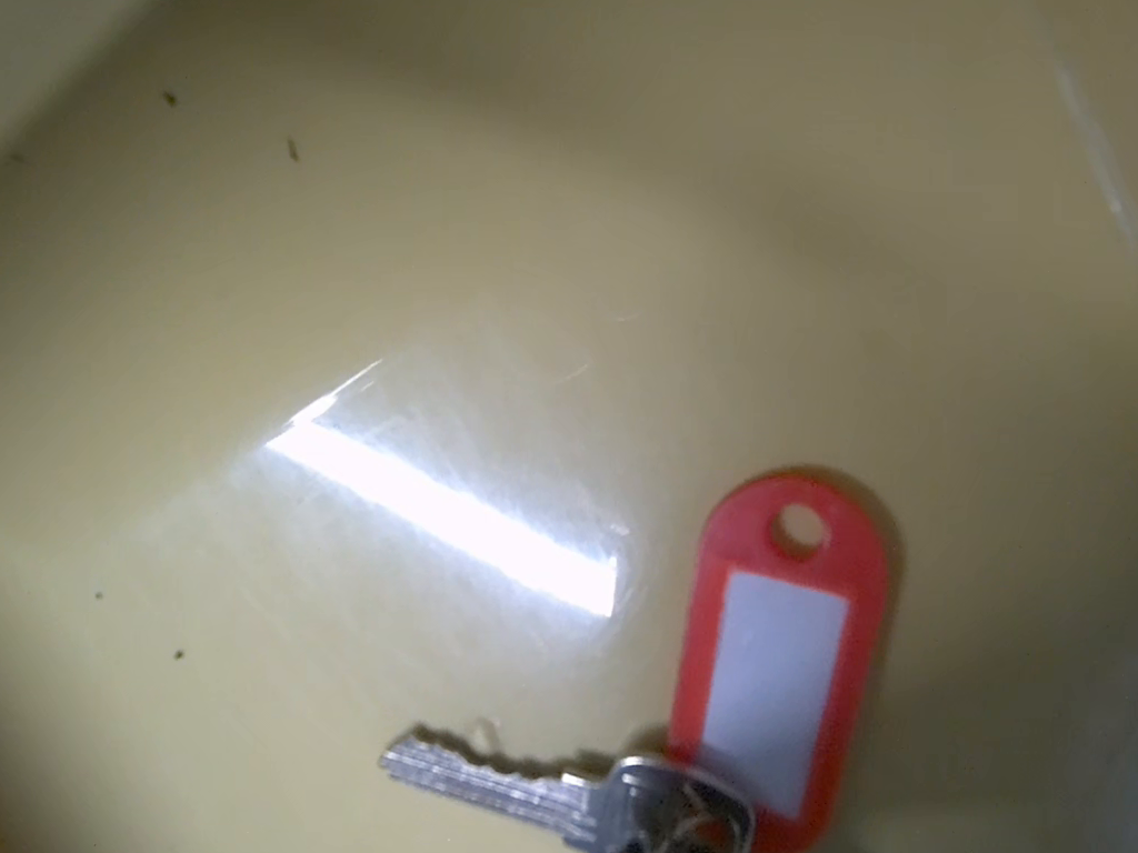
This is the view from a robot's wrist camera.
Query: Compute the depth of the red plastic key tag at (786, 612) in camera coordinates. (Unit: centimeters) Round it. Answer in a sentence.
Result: The depth at the red plastic key tag at (786, 612) is 9cm.
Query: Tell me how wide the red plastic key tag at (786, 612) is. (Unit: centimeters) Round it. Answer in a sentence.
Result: The red plastic key tag at (786, 612) is approximately 2cm in width.
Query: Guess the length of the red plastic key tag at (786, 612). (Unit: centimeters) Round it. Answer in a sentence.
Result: Physically, the red plastic key tag at (786, 612) is about 4cm in length.
